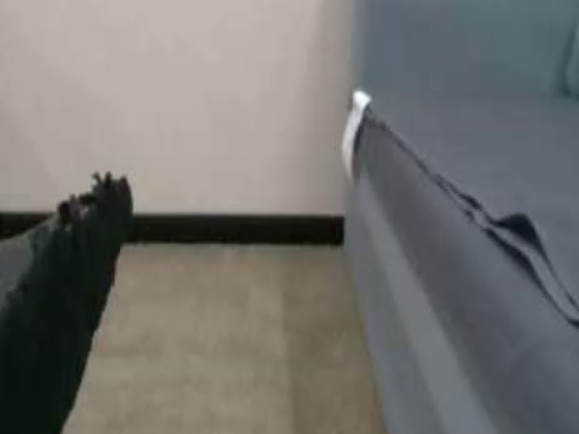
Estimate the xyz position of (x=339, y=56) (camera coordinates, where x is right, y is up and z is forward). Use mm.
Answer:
(104, 244, 1229)

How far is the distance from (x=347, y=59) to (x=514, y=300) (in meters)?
0.901

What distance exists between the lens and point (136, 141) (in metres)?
1.248

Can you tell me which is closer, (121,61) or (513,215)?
(513,215)

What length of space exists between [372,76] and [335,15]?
7.66 inches

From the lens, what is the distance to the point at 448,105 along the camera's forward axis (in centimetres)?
85.6

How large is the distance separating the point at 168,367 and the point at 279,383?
0.170 m

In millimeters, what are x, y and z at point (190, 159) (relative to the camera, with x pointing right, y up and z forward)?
(-198, 89, 1264)

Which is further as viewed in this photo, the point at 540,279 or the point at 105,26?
the point at 105,26

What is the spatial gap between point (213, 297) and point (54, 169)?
39.8 cm

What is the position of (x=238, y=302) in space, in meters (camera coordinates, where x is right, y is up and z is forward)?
(-0.089, -0.115, 1.108)

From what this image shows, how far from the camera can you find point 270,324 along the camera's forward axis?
104.9cm

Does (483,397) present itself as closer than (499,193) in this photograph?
Yes

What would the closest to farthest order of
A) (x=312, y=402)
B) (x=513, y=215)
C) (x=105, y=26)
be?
(x=513, y=215) < (x=312, y=402) < (x=105, y=26)

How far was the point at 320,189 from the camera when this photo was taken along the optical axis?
4.264 feet

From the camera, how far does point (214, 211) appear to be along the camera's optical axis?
129.5 cm

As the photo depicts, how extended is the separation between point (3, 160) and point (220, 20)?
478mm

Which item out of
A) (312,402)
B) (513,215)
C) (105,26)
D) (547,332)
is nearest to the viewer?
(547,332)

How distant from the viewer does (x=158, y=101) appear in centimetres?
123.2

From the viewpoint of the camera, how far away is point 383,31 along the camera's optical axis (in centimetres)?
105.1

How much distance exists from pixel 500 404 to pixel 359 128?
0.524m

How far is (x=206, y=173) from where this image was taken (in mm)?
1274

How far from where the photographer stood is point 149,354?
0.967 metres
